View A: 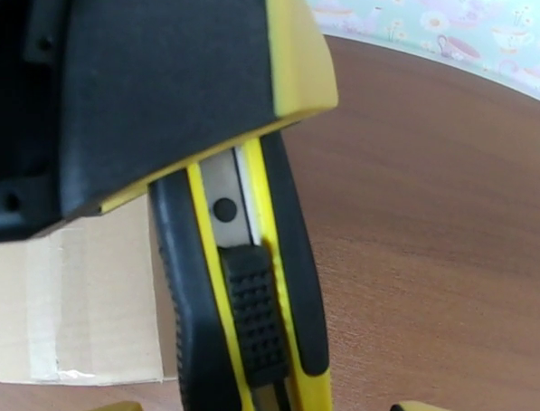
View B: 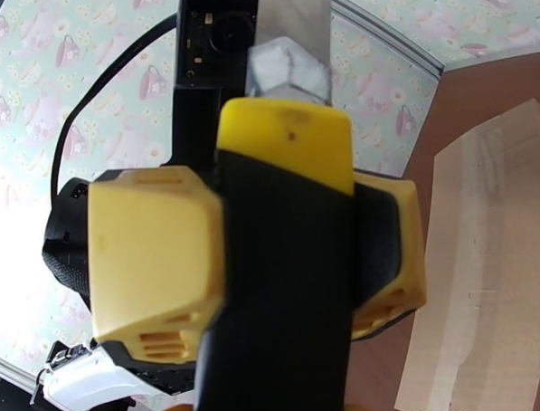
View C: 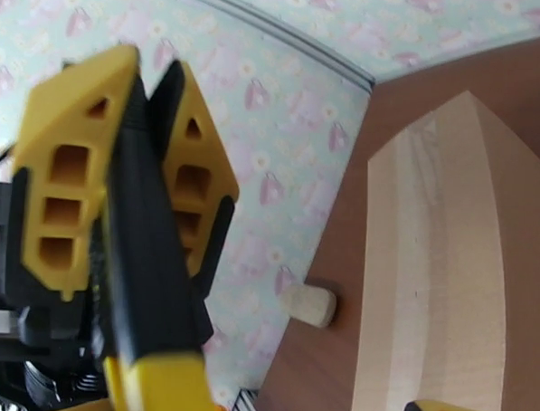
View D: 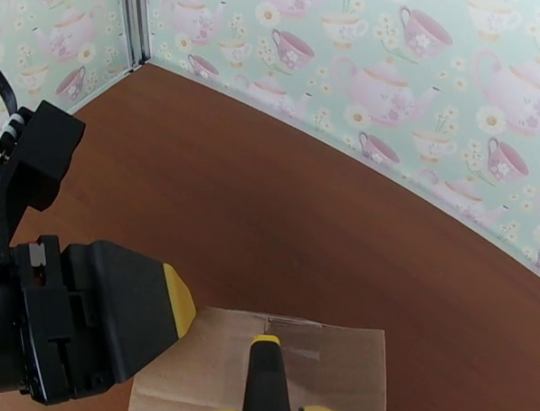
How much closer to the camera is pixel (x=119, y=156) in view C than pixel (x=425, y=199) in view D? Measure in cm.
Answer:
42.8 centimeters
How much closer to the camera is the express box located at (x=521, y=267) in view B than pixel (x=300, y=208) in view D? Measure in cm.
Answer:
26.1 centimeters
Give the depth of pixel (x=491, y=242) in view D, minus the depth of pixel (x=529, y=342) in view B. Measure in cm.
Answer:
29.0 centimeters
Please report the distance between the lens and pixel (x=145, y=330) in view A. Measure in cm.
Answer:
about 17.7 centimeters
